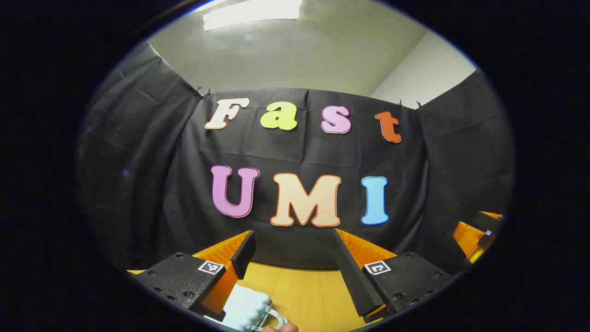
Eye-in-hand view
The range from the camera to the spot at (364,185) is 27.2 inches.
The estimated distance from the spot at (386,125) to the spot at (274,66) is 73.3 inches.
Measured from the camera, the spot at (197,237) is 26.1 inches away.
